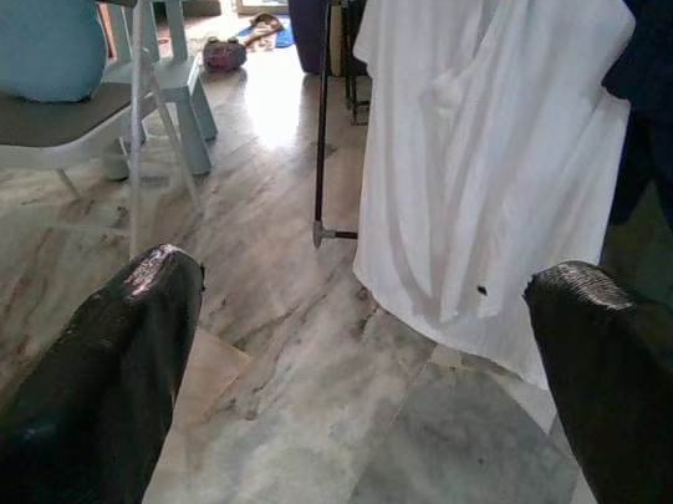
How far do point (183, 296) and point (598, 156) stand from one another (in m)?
0.652

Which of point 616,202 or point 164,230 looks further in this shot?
point 164,230

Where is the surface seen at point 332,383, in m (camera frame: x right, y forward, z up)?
(-0.008, 1.000, -0.262)

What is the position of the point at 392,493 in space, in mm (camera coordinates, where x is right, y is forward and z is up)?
(93, 838, -403)

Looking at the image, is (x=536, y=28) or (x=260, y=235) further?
(x=260, y=235)

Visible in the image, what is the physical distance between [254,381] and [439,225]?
1.589 feet

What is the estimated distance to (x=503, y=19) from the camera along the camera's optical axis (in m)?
0.629

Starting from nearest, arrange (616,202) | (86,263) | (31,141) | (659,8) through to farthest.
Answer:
(659,8) < (616,202) < (31,141) < (86,263)

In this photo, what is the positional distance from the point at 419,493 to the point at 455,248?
41.5 cm

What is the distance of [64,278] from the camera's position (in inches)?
48.38

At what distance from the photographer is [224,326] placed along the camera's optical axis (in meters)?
1.112

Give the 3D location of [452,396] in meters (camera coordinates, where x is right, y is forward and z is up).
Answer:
(0.223, 0.976, -0.279)

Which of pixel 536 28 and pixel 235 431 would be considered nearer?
pixel 536 28

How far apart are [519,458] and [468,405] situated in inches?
4.95

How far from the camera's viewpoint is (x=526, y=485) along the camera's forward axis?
33.31 inches

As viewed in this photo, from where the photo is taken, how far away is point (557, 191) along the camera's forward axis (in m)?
0.669

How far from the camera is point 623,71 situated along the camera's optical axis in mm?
555

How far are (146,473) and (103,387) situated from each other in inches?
0.85

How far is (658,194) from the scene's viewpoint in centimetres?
66.2

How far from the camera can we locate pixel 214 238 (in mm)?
1351

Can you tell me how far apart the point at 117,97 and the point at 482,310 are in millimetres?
872

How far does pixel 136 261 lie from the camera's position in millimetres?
87

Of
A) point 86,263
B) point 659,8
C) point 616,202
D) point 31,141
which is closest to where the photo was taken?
point 659,8
